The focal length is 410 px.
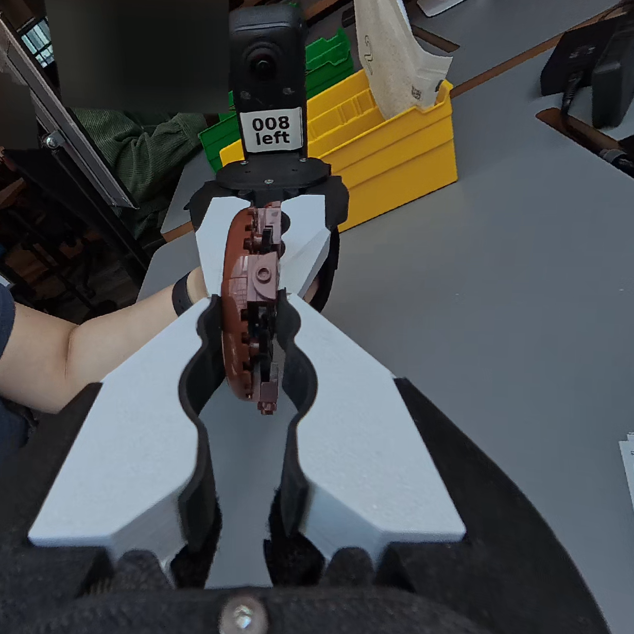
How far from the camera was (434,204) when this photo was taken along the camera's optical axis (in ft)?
1.599

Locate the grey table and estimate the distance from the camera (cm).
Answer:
(506, 293), 36.2 cm

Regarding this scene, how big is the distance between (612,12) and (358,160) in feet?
1.434

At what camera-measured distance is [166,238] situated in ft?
2.495

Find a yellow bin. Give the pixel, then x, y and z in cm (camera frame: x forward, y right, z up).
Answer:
(388,149), at (45.8, 6.7, 17.4)

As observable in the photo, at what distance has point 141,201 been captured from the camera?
0.990 metres

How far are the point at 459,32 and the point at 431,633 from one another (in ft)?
3.273

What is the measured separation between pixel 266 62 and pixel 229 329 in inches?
6.94

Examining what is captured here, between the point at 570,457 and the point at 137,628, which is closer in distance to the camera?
the point at 137,628

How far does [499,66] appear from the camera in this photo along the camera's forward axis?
25.81 inches

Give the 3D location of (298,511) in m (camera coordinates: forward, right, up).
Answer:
(0.072, -0.004, -0.034)

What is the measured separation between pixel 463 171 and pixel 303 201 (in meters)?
0.331

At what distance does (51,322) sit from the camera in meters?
0.405

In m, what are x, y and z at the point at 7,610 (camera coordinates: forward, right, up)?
(0.047, -0.041, -0.039)

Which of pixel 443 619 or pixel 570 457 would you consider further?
pixel 570 457

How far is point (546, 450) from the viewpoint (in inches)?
10.52

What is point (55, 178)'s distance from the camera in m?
1.156

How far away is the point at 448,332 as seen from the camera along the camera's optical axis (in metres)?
0.355

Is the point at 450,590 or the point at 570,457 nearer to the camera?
the point at 450,590
